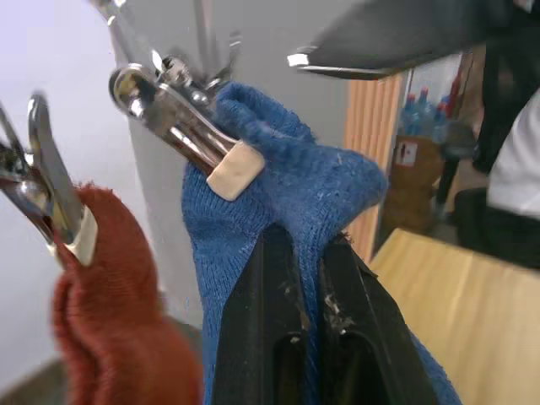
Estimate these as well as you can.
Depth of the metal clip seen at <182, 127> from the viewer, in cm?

10.1 cm.

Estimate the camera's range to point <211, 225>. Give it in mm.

That's 106 mm.

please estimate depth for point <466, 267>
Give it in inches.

It's 14.9 in away.

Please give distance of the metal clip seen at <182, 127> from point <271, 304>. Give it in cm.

They're about 6.3 cm apart.

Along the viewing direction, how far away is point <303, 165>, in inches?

3.5 in.

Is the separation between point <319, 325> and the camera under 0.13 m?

Yes

